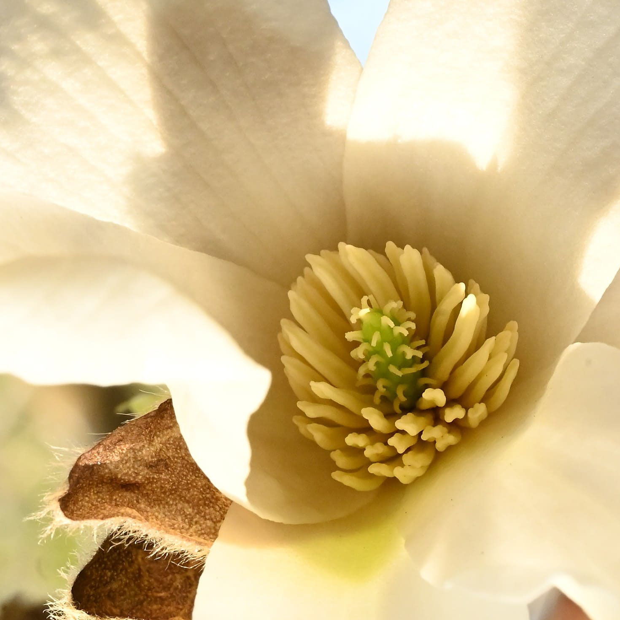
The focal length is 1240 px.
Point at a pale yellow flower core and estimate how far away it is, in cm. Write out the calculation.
Location: (390, 360)
Endpoints: (355, 247), (425, 470)
Size in pixels = √((425 − 355)² + (470 − 247)²) = 234 px
True size ≈ 2.0 cm
Distance = focal length × true size / size in pixels = 1240 × 2.0 / 234 = 10.6 cm
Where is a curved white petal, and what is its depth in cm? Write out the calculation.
Location: (327, 575)
Endpoints: (208, 561), (526, 608)
Size in pixels = √((526 − 208)² + (608 − 561)²) = 321 px
True size ≈ 2.6 cm
Distance = focal length × true size / size in pixels = 1240 × 2.6 / 321 = 10.0 cm
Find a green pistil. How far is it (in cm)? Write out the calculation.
Location: (389, 354)
Endpoints: (367, 298), (407, 410)
Size in pixels = √((407 − 367)² + (410 − 298)²) = 119 px
True size ≈ 1.0 cm
Distance = focal length × true size / size in pixels = 1240 × 1.0 / 119 = 10.4 cm
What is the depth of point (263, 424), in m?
0.107
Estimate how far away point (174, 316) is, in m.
0.087
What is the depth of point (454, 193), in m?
0.111
